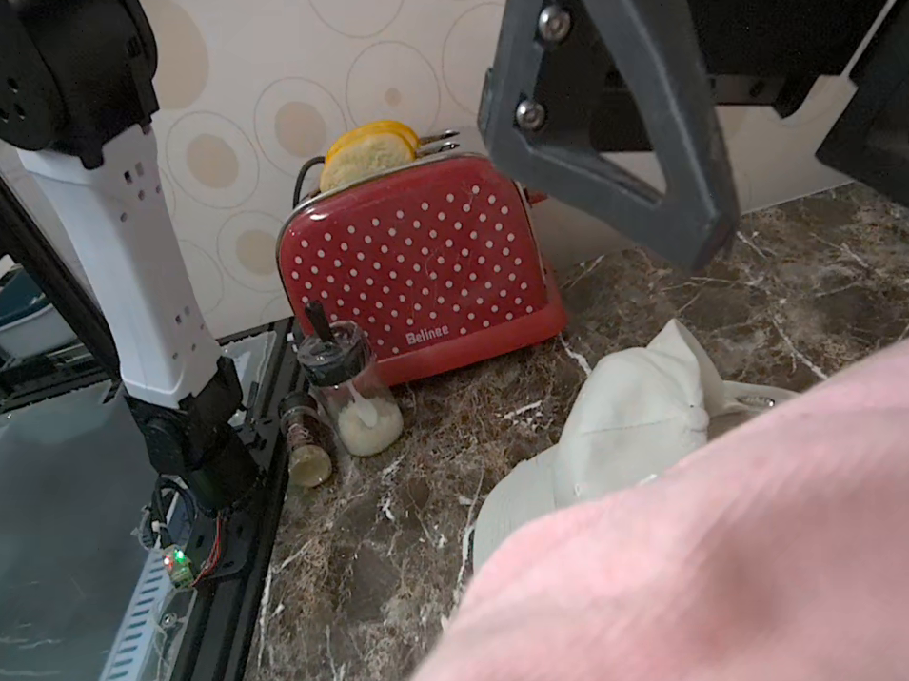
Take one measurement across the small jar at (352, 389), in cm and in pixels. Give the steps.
True span ≈ 11.4 cm
Endpoints: (328, 340), (383, 450)
Span in the image = √((383 − 328)² + (450 − 340)²) = 123 px
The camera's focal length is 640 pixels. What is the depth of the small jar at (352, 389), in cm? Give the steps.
Distance = focal length × true span / span in the image = 640 × 11.4 / 123 = 59.3 cm
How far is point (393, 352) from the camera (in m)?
0.649
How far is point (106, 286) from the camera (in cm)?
44.1
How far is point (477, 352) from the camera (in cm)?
64.9
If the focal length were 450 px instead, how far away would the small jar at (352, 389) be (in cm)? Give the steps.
Distance = focal length × true span / span in the image = 450 × 11.4 / 123 = 41.7 cm
